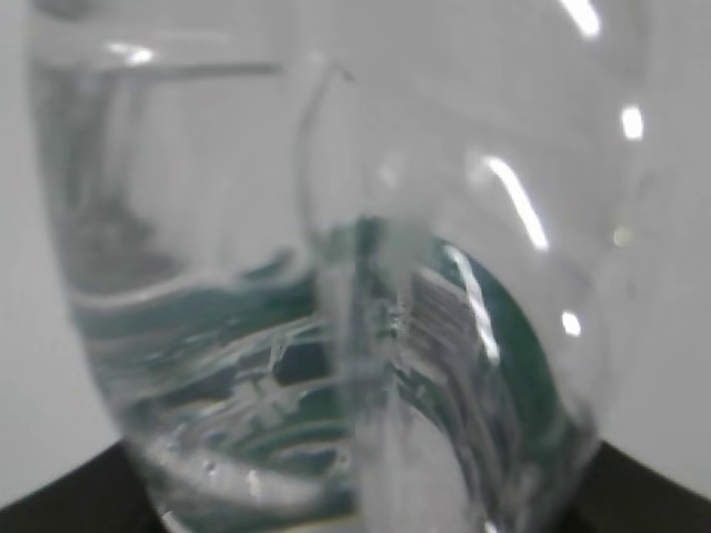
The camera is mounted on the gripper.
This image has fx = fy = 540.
Please tell me the depth of the surface at (63, 395) as seen from the camera.
A. 0.483 m
B. 0.339 m
C. 0.689 m
B.
Could you estimate how far the surface at (83, 433) is from the camera?
A. 0.353 m
B. 1.646 m
C. 0.762 m
A.
Distance from camera to the surface at (37, 201): does it exceed 0.59 m?
A. No
B. Yes
A.
How far off is the surface at (694, 36) from whoever took this picture?
A. 0.158 m
B. 0.293 m
B.
